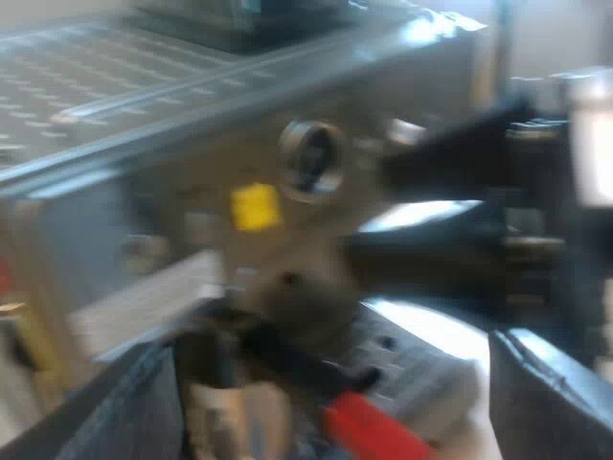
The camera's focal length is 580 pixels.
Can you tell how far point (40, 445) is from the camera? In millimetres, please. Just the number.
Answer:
79
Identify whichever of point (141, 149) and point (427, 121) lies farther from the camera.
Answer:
point (427, 121)
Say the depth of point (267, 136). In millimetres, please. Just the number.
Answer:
280
